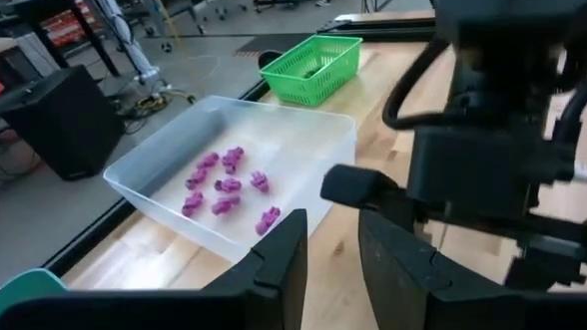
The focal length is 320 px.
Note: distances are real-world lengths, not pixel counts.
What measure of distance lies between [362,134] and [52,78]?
248.6 cm

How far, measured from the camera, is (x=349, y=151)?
347 mm

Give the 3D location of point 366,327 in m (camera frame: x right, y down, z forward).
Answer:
(0.056, 0.124, 0.243)

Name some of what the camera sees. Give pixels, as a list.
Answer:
- clear bin [311, 135]

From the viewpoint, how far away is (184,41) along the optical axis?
425.4 centimetres

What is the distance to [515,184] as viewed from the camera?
0.412 ft

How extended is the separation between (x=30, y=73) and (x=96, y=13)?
3.241 ft

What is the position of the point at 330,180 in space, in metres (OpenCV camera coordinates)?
(0.026, 0.011, 0.222)

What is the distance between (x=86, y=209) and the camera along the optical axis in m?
1.957

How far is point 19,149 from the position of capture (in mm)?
2887

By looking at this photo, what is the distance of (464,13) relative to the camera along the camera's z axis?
127mm

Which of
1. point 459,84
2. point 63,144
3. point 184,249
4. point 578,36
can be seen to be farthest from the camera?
point 63,144

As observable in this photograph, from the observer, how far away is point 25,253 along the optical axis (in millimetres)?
1785

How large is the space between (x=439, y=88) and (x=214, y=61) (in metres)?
3.263

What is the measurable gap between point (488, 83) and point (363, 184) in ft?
0.295

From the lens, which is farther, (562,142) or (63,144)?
(63,144)

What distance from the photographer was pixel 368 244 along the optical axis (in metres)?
0.091

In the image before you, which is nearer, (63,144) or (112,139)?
(63,144)
